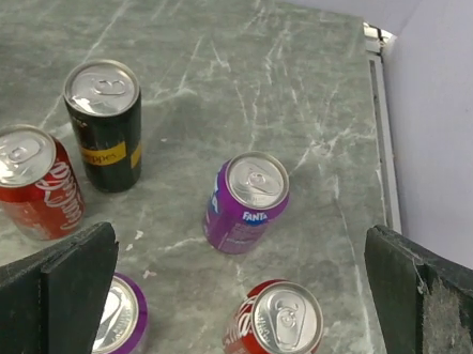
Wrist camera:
### What distance is the red can located at (x=275, y=326) from the camera at in centimeters? Round it. Tell me briefly.
About 30 cm from the camera.

### Compute the depth of the purple Fanta can located at (x=246, y=201) in camera coordinates. Give it in centimeters. Round it. Tell me briefly.
Roughly 34 cm.

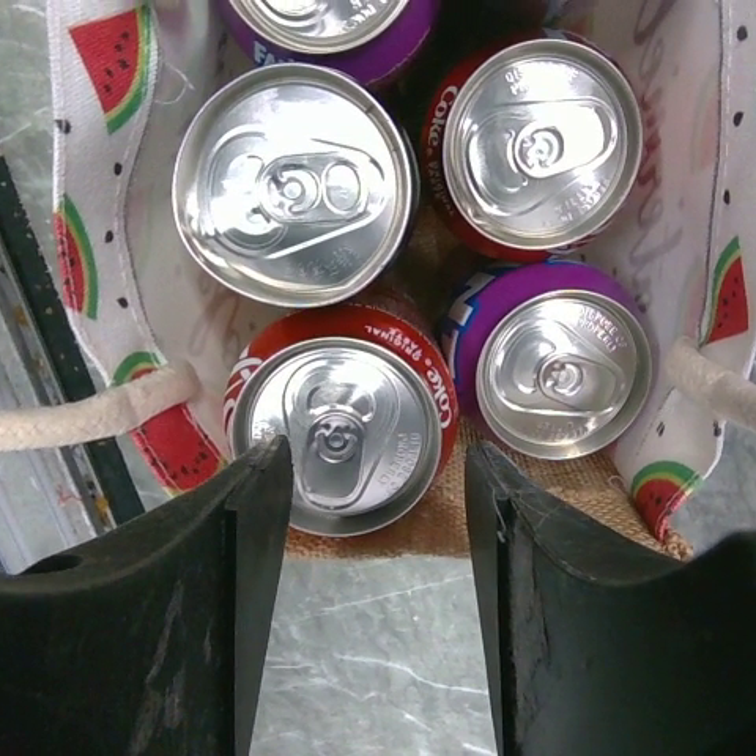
### What distance is the canvas bag located at (x=84, y=268) from the camera at in centimeters? Round it. Tell me briefly.
About 15 cm from the camera.

### Compute the depth of the red Coke can located at (x=340, y=441) in camera coordinates. Give it in centimeters. Round it. Tell me briefly.
Roughly 16 cm.

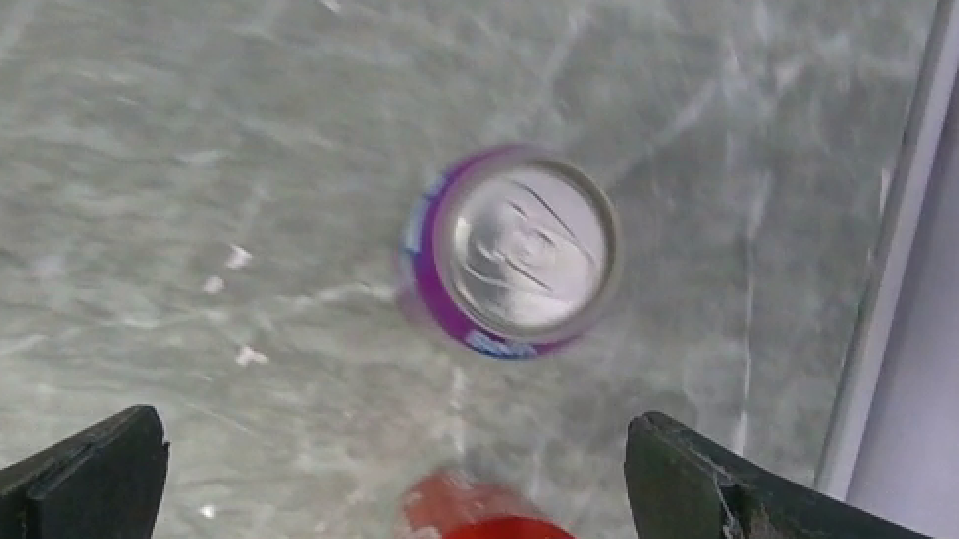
### What distance is the purple can from the camera at in centimeters? Round it. Tell me briefly.
About 22 cm from the camera.

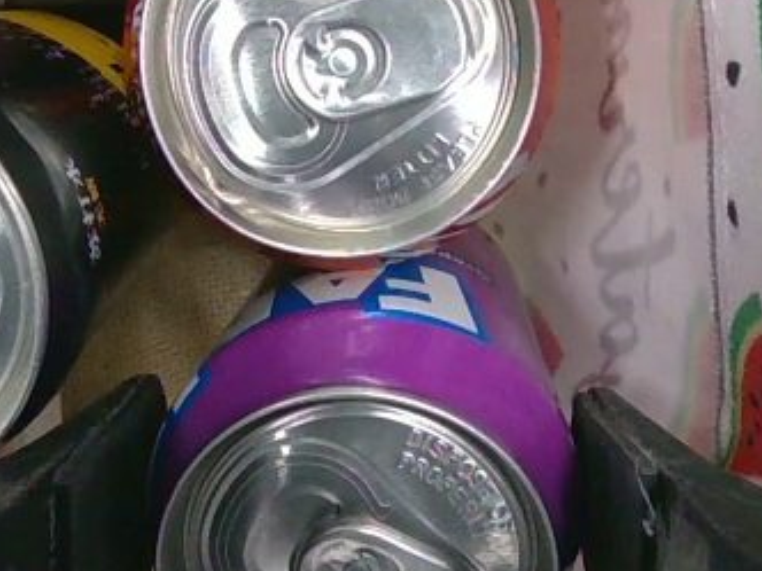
### What distance is the red can located at (x=338, y=58) from the camera at in centimeters? Round it. Tell me briefly.
About 12 cm from the camera.

